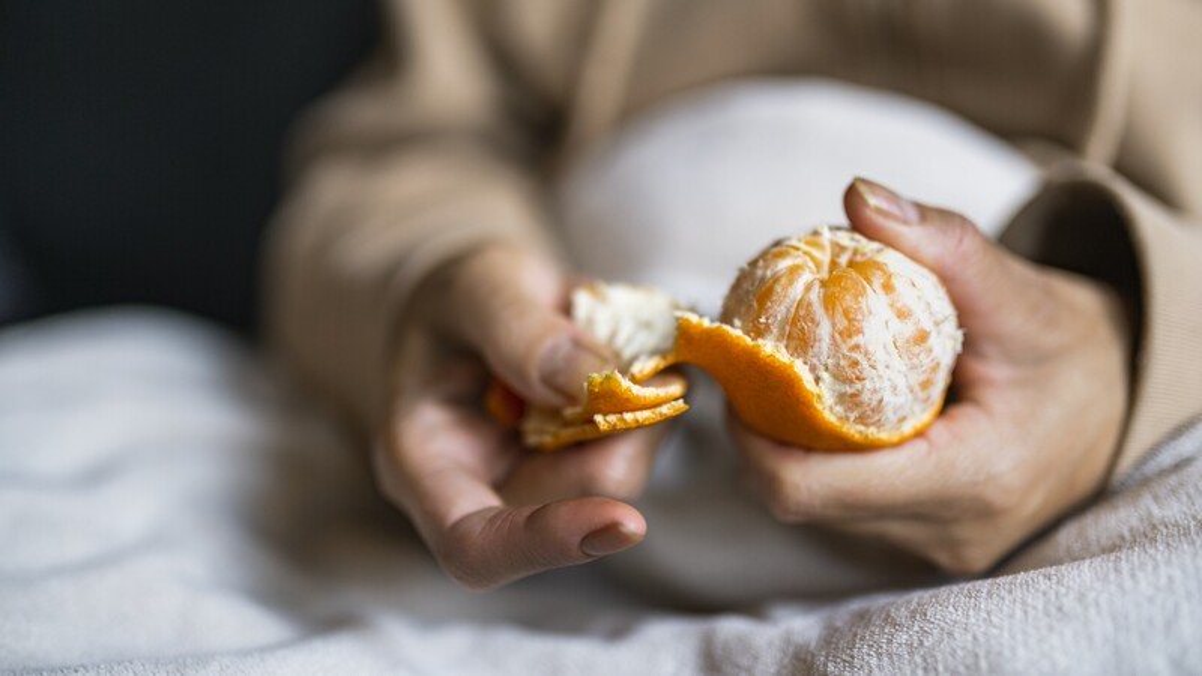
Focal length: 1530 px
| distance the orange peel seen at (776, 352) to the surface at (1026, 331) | 89 mm |
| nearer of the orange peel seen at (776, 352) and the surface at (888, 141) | The orange peel seen at (776, 352) |
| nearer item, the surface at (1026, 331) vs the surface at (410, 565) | The surface at (1026, 331) |
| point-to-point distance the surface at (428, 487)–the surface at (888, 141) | 213 mm |
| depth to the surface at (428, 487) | 443 mm |
